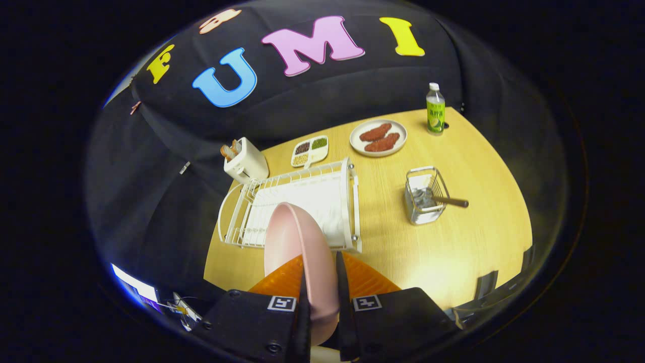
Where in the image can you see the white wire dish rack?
(303, 202)

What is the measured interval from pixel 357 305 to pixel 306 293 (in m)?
0.032

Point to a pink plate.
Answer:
(297, 247)

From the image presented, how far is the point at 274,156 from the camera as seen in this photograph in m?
0.730

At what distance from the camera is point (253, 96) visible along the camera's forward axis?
1.893ft

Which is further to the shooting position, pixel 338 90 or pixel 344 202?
pixel 338 90

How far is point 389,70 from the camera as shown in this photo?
479 millimetres

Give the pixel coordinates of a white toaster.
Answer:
(246, 160)

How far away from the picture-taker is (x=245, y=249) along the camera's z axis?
455 millimetres

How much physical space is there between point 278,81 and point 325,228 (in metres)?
0.664

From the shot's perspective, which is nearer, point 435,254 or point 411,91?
point 435,254

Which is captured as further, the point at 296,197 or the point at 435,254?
the point at 296,197

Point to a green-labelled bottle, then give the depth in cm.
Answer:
(435, 110), 36.2 cm

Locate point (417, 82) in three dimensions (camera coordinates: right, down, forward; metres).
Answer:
(0.412, -0.544, 0.508)

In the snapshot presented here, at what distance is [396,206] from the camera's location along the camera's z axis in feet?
1.199

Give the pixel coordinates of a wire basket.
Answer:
[423,196]

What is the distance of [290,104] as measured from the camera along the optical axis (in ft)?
2.078

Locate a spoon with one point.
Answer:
(450, 200)

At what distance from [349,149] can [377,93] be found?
0.345 m

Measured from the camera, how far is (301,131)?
766mm

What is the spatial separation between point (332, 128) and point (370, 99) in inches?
9.11

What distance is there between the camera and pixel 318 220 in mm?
427

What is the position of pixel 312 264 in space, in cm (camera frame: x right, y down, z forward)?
(-0.9, 5.7, 9.7)
